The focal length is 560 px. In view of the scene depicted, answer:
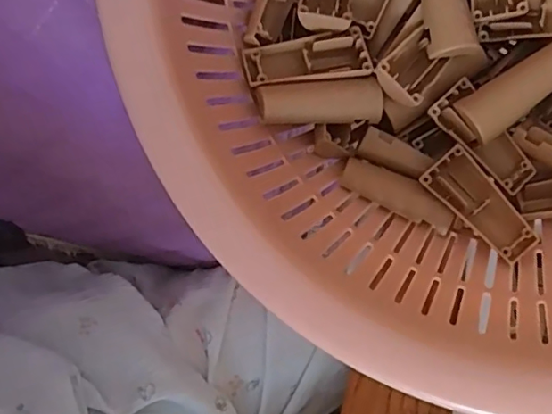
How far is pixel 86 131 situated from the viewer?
0.884 ft

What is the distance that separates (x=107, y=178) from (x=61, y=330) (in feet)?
0.476

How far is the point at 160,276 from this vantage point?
1.557 ft

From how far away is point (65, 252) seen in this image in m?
0.533

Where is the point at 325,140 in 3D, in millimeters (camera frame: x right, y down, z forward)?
(20, -27, 225)

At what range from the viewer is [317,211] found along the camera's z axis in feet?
0.711

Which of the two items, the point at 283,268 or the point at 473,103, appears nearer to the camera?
the point at 283,268

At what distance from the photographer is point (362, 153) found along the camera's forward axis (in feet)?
0.765

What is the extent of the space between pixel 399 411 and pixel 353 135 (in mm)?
227

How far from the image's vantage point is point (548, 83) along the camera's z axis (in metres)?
0.211

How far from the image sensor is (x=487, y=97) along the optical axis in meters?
0.212

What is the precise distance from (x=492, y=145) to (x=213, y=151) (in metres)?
0.116

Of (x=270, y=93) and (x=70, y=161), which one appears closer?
(x=270, y=93)

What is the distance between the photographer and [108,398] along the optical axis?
38.6 centimetres

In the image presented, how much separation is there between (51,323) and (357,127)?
0.280 meters

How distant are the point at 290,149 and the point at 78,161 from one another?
0.130m

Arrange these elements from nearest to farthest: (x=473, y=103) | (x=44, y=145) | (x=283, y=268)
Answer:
(x=283, y=268) < (x=473, y=103) < (x=44, y=145)

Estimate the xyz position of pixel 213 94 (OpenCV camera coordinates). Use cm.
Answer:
(-2.2, -4.1, 20.9)

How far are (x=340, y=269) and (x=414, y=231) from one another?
49 millimetres

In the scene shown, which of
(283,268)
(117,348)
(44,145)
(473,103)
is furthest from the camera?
(117,348)

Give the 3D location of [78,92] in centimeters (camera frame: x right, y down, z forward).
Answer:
(-8.1, -4.7, 24.3)

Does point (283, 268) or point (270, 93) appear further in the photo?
point (270, 93)

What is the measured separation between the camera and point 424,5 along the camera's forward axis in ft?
0.720
